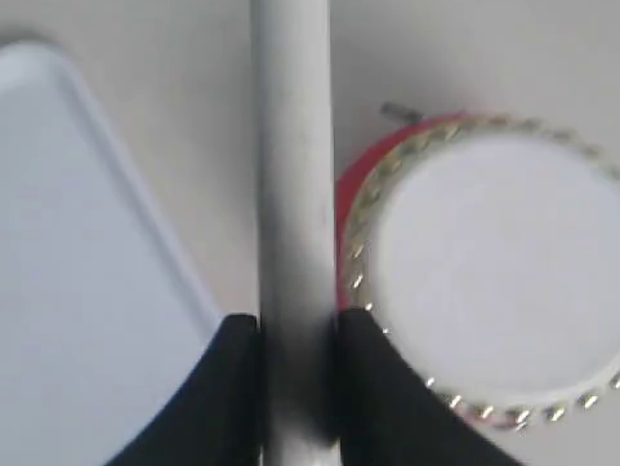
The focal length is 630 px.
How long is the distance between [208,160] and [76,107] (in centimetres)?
7.9

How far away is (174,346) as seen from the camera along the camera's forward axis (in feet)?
1.13

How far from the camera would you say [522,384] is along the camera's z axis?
0.25 meters

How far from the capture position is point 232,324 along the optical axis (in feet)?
0.36

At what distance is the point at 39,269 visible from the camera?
0.34 m

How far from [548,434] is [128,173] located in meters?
0.27

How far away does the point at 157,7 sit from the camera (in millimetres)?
358

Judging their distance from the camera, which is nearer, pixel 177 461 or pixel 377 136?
pixel 177 461

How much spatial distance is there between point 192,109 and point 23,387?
174mm

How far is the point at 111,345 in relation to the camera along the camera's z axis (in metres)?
0.34

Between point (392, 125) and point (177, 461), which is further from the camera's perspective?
point (392, 125)

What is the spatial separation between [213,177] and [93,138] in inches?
2.75

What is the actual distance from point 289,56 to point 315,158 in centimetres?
1.7

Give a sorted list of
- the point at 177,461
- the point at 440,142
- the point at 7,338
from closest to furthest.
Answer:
the point at 177,461 → the point at 440,142 → the point at 7,338

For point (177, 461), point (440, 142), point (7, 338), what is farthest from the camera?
point (7, 338)

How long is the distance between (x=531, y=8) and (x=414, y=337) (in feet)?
0.77

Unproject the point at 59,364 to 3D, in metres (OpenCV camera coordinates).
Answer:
(-0.132, 0.069, 0.340)

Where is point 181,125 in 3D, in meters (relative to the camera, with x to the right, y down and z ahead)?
(-0.073, -0.061, 0.354)

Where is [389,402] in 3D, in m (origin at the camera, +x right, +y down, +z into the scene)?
(0.010, 0.022, 0.086)

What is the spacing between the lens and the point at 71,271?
1.125 feet

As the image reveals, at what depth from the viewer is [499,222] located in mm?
252

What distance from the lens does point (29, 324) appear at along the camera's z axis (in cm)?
34.0
